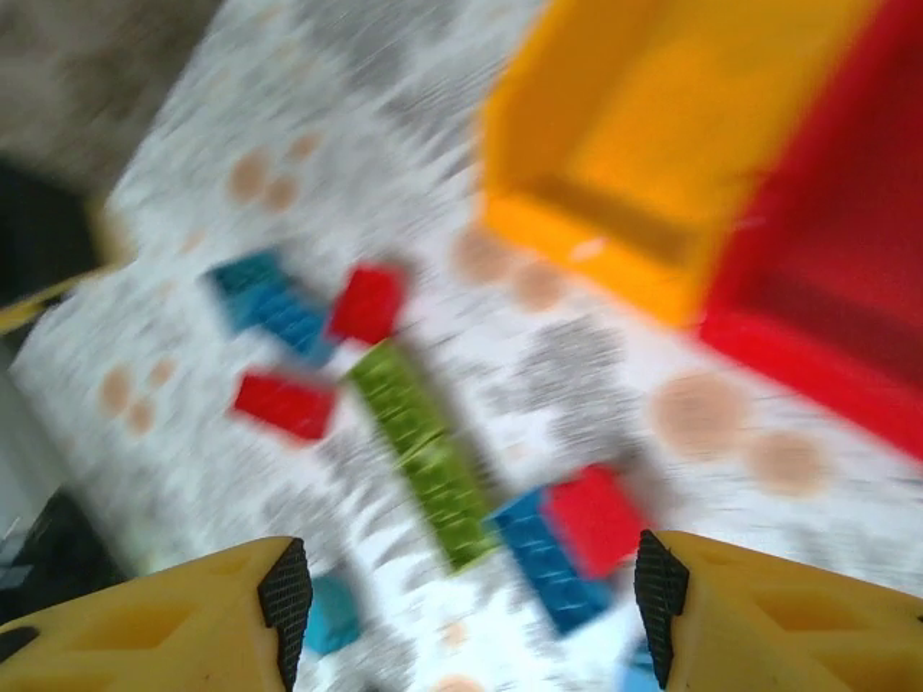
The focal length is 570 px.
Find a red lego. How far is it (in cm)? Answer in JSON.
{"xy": [597, 525], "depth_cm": 24.6}
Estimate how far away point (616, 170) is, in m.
0.301
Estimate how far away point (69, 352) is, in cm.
48.7
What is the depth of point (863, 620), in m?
0.063
